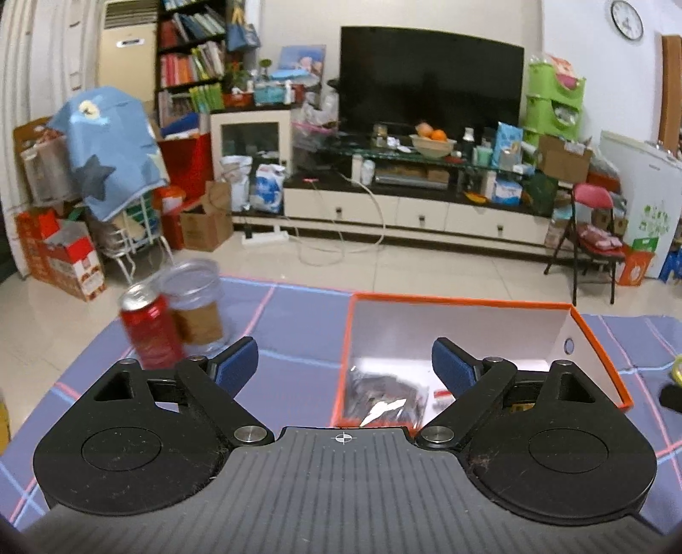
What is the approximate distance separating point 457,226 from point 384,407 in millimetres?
1362

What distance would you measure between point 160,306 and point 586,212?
6.016 feet

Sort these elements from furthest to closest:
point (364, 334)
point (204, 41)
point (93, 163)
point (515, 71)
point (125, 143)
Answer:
point (204, 41)
point (515, 71)
point (125, 143)
point (93, 163)
point (364, 334)

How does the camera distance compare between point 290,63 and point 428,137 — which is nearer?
point 428,137

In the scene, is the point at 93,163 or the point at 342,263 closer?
the point at 93,163

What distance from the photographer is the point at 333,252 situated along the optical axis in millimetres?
1510

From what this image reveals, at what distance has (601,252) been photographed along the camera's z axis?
1.078m

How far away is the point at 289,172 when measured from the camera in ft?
5.278

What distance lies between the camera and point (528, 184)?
4.461 ft

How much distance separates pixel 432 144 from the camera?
4.704 ft

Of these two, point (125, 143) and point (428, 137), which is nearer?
point (125, 143)

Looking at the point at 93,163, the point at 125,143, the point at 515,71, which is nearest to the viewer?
the point at 93,163

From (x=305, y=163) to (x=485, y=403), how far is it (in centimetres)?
173.0

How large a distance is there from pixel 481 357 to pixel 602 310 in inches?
50.93

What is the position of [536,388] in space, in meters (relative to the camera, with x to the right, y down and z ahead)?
(0.059, 0.038, 0.082)

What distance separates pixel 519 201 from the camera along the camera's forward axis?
1422 millimetres

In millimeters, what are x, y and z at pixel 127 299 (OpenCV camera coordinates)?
(-246, 36, 292)

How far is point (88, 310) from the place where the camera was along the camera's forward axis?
1020 mm

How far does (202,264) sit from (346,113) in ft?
4.998

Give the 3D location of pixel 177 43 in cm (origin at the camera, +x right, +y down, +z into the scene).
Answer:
(-113.6, -149.5, 149.8)

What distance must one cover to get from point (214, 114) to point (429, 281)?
1.426 metres

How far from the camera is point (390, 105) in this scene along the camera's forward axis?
1.563 meters

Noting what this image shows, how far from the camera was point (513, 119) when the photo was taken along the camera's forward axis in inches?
56.74
